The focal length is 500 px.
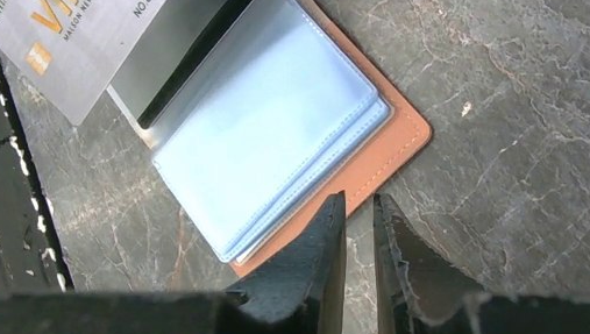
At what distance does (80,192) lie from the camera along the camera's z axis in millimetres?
276

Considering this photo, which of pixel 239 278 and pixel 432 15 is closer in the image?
pixel 432 15

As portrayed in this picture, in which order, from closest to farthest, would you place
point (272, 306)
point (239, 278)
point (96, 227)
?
point (272, 306) → point (239, 278) → point (96, 227)

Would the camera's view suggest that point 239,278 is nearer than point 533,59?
No

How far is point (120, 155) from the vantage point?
0.260 m

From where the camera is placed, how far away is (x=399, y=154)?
0.598ft

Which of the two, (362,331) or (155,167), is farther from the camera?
(155,167)

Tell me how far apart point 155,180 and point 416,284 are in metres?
0.190

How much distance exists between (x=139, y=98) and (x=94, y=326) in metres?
0.211

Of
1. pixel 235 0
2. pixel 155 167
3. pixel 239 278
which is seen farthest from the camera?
pixel 155 167

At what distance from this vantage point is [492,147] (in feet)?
0.551

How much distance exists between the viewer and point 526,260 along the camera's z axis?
0.165 metres

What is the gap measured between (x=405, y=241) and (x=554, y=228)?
0.086 metres

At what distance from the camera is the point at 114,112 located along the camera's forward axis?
0.260 metres

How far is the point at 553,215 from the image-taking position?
0.523 feet

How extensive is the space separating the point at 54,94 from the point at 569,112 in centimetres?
18.6

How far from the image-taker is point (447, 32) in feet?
0.568

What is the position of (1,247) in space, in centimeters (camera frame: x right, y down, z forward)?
(-16.5, 4.5, 31.2)

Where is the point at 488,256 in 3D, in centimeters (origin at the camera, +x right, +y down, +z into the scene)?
(6.8, 3.2, 17.2)

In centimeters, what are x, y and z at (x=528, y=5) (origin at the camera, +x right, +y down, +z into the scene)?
(7.9, -5.5, 15.8)

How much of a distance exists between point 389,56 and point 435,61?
1.8cm

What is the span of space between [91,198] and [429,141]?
0.179 meters

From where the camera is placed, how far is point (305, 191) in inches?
7.63
